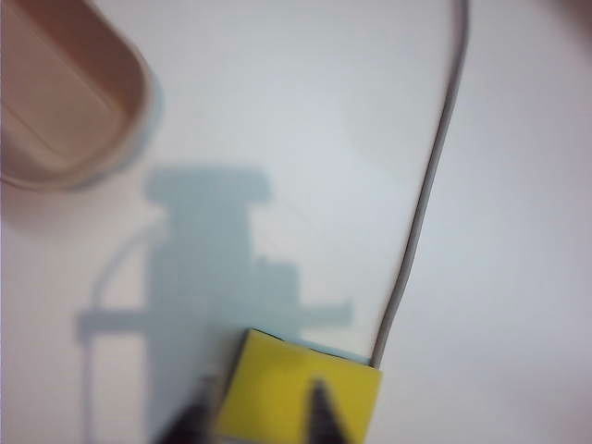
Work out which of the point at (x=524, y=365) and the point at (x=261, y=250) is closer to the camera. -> The point at (x=261, y=250).
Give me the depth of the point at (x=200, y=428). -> 7.9 cm.
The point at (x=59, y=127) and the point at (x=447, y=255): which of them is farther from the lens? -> The point at (x=447, y=255).
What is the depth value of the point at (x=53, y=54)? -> 28.8 cm.
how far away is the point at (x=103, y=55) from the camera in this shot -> 27.0 cm.
